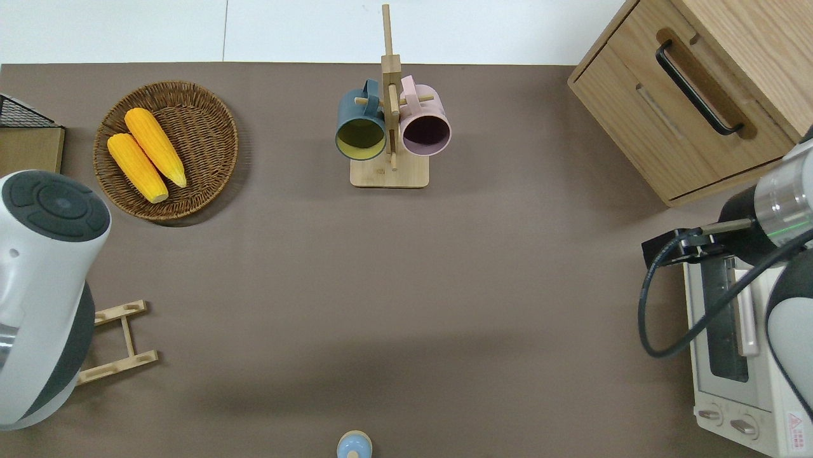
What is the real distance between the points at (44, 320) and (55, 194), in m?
0.092
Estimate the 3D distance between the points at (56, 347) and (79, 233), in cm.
8.1
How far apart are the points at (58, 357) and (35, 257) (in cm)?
7.1
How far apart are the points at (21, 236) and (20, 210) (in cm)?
1.8
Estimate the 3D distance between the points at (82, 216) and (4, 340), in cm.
9.5
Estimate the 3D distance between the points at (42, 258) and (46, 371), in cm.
7.7
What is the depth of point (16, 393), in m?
0.292
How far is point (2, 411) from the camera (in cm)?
29.2
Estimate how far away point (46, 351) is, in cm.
30.3
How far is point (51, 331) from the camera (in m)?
0.308
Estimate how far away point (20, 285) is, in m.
0.297
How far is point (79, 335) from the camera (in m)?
0.331
